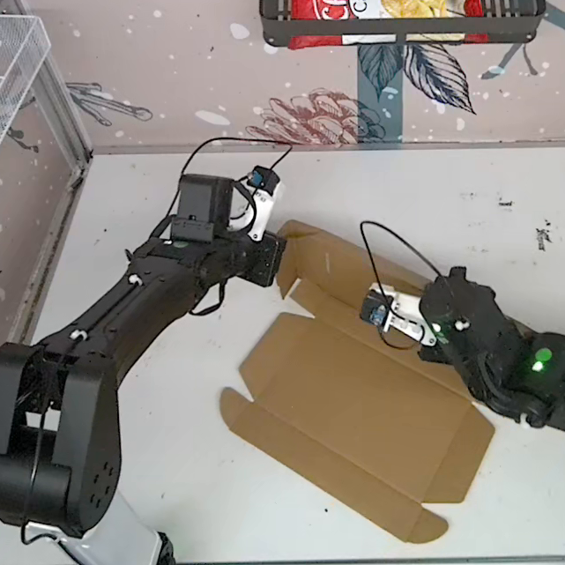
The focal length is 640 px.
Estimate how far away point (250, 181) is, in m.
0.824
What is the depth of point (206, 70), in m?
1.148
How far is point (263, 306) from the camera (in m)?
1.007
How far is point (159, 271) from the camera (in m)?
0.625
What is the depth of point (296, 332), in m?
0.975
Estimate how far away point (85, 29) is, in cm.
108.2
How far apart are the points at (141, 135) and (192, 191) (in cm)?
58.0
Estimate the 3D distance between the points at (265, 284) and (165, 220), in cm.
16.3
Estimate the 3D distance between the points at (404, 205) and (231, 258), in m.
0.481
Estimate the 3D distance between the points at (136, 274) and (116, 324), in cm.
7.4
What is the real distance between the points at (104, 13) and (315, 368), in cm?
67.3
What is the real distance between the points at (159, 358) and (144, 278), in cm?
39.4
